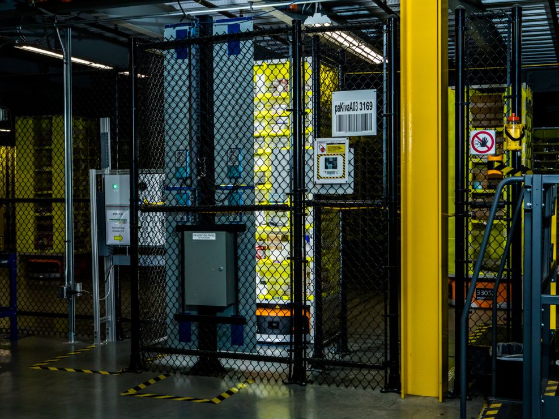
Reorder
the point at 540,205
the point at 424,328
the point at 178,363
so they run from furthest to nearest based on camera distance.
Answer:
the point at 178,363 → the point at 424,328 → the point at 540,205

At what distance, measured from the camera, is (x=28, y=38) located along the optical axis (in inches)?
468

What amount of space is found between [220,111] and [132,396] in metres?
3.02

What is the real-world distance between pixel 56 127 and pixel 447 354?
1064 centimetres

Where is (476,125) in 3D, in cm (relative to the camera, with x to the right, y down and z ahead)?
(317, -135, 1092)

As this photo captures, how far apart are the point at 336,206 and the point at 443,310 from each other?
53.7 inches

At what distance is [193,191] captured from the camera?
7127 mm

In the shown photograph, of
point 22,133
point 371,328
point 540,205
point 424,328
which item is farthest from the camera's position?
point 22,133

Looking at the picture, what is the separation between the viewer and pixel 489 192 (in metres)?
9.64

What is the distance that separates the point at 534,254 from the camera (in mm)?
3880

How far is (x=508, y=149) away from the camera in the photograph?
6.34m

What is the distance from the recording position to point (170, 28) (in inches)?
293

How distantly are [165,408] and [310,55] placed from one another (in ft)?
13.8

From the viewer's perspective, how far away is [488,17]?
6135 mm

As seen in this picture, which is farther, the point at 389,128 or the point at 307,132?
the point at 307,132

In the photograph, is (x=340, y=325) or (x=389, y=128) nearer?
(x=389, y=128)

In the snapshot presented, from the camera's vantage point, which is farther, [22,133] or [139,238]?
[22,133]

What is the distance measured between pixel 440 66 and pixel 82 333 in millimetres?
6027

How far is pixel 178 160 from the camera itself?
23.7 ft

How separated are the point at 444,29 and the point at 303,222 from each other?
2.18 metres

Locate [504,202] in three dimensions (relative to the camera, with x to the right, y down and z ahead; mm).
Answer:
(2003, -63, 6047)

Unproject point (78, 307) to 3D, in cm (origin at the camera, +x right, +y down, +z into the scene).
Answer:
(-340, 165, 1138)

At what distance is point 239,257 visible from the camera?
7281mm
